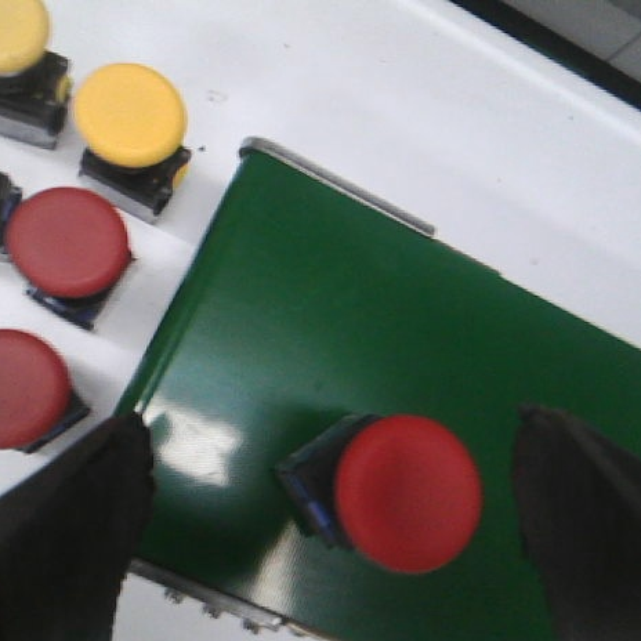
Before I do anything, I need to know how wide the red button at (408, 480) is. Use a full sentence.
The true width of the red button at (408, 480) is 4.0 centimeters.
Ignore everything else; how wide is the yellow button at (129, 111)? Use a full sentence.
In reality, the yellow button at (129, 111) is 3.7 centimeters wide.
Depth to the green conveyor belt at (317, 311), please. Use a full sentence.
The distance from the camera to the green conveyor belt at (317, 311) is 25.4 centimeters.
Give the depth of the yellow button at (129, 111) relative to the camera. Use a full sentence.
The yellow button at (129, 111) has a depth from the camera of 23.8 centimeters.
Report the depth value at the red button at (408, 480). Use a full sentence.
The red button at (408, 480) sits 18.1 centimeters from the camera.
